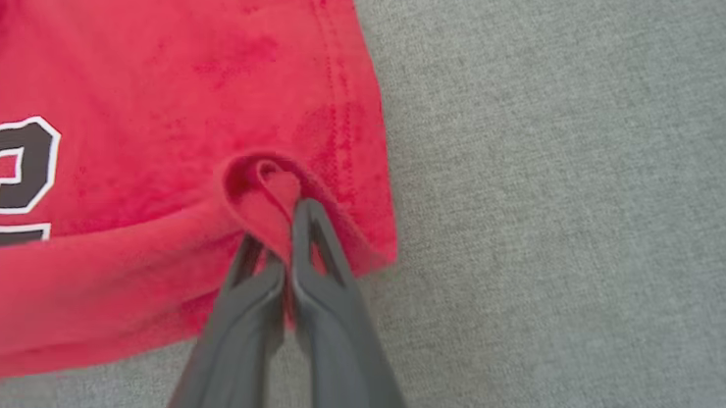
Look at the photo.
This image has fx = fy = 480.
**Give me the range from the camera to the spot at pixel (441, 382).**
Approx. 0.157 m

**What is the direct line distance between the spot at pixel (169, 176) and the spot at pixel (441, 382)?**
Approx. 0.116 m

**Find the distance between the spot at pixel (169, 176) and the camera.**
Approx. 0.170 m

